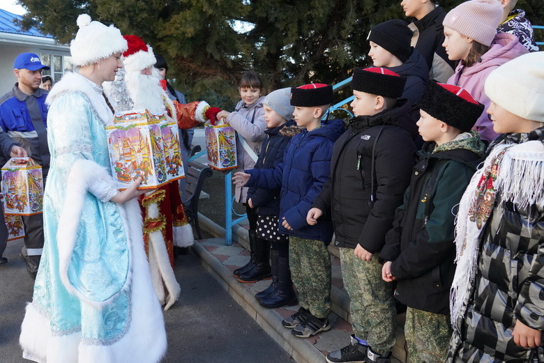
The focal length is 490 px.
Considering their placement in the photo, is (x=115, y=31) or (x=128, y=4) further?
(x=128, y=4)

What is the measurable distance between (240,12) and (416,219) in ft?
11.4

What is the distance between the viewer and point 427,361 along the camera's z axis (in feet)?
8.55

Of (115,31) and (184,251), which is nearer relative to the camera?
(115,31)

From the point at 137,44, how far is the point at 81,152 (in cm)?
193

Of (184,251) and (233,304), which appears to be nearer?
(233,304)

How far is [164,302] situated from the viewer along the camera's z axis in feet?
14.3

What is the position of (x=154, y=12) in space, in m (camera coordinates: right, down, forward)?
(-1.40, -2.02, 5.68)

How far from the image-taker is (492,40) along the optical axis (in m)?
2.92

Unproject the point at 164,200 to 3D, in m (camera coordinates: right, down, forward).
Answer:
(-0.98, 0.17, 4.41)

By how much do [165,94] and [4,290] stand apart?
2.54 meters

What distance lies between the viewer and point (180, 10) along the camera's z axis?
18.9 ft

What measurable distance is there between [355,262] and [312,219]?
43 cm

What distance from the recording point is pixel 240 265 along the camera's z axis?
16.6 feet

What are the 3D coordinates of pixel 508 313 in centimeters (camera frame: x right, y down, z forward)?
(97, 54, 210)

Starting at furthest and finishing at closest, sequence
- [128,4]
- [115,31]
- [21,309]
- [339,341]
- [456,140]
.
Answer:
1. [128,4]
2. [21,309]
3. [339,341]
4. [115,31]
5. [456,140]

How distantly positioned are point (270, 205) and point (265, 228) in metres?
0.20

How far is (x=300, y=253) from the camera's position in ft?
12.0

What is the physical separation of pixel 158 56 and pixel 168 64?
91 centimetres

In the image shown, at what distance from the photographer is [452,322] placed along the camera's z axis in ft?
7.53

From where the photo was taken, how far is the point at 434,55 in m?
3.60

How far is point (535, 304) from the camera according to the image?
197 centimetres

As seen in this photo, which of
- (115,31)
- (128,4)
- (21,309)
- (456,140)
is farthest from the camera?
(128,4)
